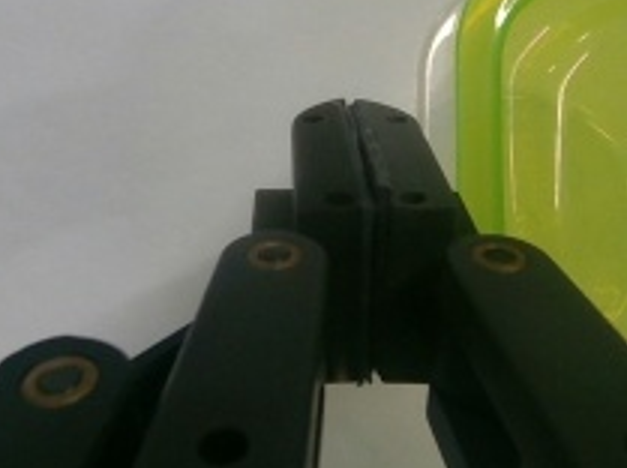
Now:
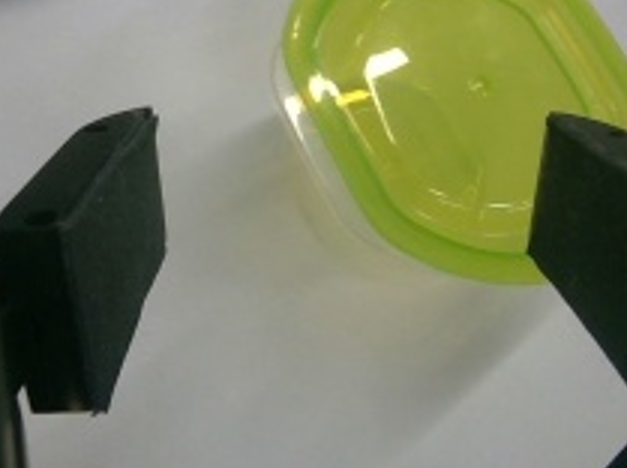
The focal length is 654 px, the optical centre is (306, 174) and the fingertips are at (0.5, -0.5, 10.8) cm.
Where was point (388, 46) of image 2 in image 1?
[608, 76]
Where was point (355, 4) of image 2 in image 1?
out of view
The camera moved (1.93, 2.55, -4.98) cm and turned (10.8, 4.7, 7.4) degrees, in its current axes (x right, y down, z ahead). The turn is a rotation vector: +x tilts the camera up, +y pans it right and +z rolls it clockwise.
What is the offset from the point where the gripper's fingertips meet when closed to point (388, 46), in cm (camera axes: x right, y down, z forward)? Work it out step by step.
In image 1: (608, 76)
Lens distortion: small
Without the rotation = (608, 76) rotated by (-10.8, -4.7, -7.4) degrees = (535, 168)
Shift in x = 535 - 388 = 147 px
Pixels from centre = 535 - 306 = 229 px
Depth = (focal length · move right - pixels from centre · move ahead) / shift = (654 · 1.93 - 229 · (-4.98)) / 147 = (1262.22 - (-1140.42)) / 147 = 2402.64 / 147 = 16.3 cm
Right of the camera = (x - centre x) · depth / focal length = (388 - 306) · 16.3 / 654 = 2.0 cm
Down from the camera = (y - centre y) · depth / focal length = (46 - 174) · 16.3 / 654 = -3.2 cm
Offset = (right, down, depth) - fingertips = (2.0, -3.2, 16.3) - (0.5, -0.5, 10.8) = (1.5, -2.7, 5.5) cm
Would closing now pinch that exact spot? no
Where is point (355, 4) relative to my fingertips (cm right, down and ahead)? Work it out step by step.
In image 1: out of view, so can't triangulate
Estimated depth ≈ 17.0 cm
Right of the camera = (x - centre x) · depth / focal length = (355 - 306) · 17.0 / 654 = 1.3 cm
Down from the camera = (y - centre y) · depth / focal length = (4 - 174) · 17.0 / 654 = -4.4 cm
Offset = (right, down, depth) - fingertips = (1.3, -4.4, 17.0) - (0.5, -0.5, 10.8) = (0.8, -3.9, 6.2) cm
Would closing now pinch that exact spot? no
